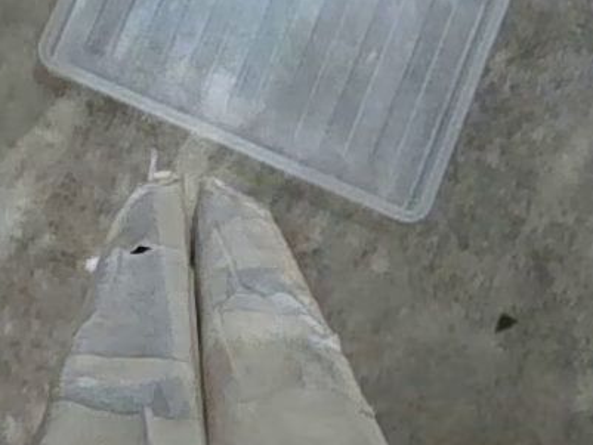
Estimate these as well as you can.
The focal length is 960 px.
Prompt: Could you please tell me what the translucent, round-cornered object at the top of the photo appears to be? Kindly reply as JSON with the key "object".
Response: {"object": "plastic lid or shallow tray"}

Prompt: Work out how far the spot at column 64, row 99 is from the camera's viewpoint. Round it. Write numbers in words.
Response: Sixty-one centimetres

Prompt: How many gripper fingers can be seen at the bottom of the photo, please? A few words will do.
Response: Two gripper fingers.

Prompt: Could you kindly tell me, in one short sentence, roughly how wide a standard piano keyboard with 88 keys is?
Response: A standard 88-key piano keyboard is roughly 1.2 metres wide.

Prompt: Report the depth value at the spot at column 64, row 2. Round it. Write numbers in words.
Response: Sixty-two centimetres

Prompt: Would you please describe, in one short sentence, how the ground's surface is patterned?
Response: The ground has a mottled, blotchy pattern of grey and brown.

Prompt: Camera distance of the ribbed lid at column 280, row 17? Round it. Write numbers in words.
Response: Sixty-five centimetres

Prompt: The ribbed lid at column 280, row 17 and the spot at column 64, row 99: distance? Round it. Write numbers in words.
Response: Fifteen centimetres

